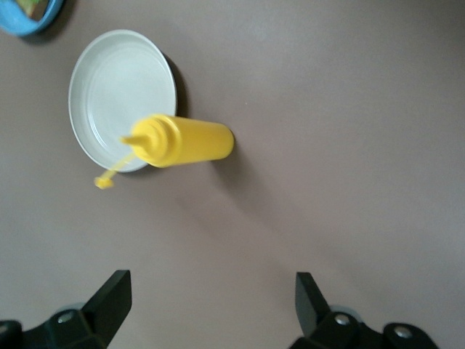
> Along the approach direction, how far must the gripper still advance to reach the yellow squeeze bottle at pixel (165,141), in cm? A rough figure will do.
Approx. 8 centimeters.
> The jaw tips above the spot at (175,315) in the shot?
Yes.
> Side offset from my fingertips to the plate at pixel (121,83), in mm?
Just about 155 millimeters to the left.
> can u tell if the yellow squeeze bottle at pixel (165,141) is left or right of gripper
Left, as far as I can tell.
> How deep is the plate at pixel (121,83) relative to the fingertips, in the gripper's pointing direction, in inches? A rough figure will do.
11 inches forward.
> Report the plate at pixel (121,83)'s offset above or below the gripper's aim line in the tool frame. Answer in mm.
Move the gripper 166 millimeters up.
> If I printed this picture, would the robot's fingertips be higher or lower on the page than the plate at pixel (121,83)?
The robot's fingertips are lower in the picture.
